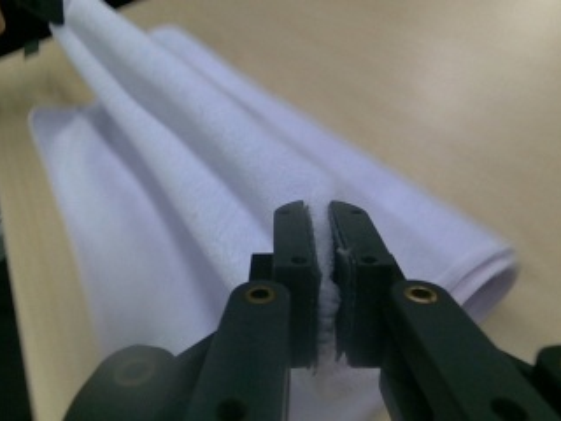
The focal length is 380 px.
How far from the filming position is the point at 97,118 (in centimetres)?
35.2

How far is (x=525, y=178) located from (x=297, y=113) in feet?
0.57

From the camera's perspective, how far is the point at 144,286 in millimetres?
229

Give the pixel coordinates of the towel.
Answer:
(176,132)

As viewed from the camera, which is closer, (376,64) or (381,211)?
(381,211)

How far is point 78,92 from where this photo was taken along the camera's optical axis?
42.3 cm

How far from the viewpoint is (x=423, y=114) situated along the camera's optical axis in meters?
0.29

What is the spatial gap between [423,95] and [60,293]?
0.990 feet

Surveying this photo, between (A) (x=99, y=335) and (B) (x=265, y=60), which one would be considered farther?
(B) (x=265, y=60)

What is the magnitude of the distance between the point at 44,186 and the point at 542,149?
379 millimetres

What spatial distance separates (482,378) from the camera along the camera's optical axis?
0.05 metres

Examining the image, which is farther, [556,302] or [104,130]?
[104,130]

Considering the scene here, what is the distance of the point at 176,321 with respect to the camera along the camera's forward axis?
0.21m

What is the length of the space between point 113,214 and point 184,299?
98 mm

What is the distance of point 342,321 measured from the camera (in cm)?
8.4

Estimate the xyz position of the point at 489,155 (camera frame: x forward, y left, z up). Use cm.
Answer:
(25.4, -14.1, 3.7)

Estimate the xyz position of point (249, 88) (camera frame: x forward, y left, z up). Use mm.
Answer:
(339, 27, 108)

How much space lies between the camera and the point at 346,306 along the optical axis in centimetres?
8.2
